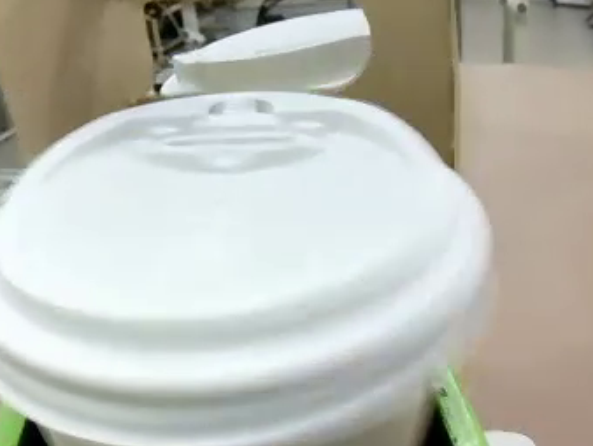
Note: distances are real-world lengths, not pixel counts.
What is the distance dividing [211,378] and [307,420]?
13 mm

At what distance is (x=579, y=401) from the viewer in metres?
0.274

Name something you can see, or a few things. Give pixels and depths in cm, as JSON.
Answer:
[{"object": "cup", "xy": [232, 302], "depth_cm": 6.6}]

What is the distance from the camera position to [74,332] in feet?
0.216

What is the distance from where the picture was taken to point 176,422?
66 millimetres

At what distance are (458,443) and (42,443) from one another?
7.7 centimetres

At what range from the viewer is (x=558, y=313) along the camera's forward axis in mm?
333

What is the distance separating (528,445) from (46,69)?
12.4 centimetres

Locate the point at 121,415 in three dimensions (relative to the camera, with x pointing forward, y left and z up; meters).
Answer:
(0.067, 0.019, -0.021)

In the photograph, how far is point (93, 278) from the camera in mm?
69

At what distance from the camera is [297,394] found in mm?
68

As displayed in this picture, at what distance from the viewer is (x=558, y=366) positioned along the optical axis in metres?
0.297

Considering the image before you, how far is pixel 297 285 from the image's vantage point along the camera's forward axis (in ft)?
0.225

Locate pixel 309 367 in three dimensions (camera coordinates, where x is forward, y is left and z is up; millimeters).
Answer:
(67, -2, -15)

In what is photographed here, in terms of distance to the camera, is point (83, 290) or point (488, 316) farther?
point (488, 316)

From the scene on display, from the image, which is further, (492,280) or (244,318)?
(492,280)

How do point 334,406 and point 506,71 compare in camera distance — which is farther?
point 506,71
